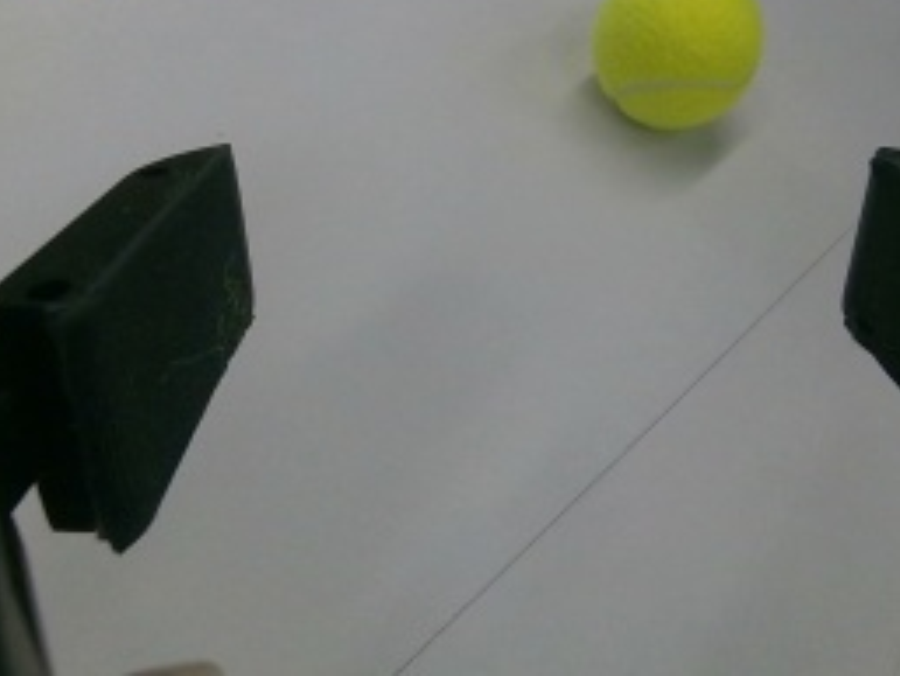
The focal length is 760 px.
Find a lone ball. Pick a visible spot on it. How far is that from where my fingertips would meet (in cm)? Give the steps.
Where the fingertips would meet: pixel (534, 222), depth ≈ 10.8 cm
Lone ball: pixel (677, 36), depth ≈ 27.6 cm
Ahead = object depth - fingertip depth = 27.6 - 10.8 = 16.8 cm
Right of the fingertips ≈ 5.9 cm
Down from the fingertips ≈ -7.5 cm
Total distance = sqrt(ahead^2 + right^2 + down^2) = sqrt(16.8^2 + 5.9^2 + (-7.5)^2) = 19.3 cm
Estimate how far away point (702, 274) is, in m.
0.278
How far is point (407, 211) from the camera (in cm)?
27.0
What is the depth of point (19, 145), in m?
0.257
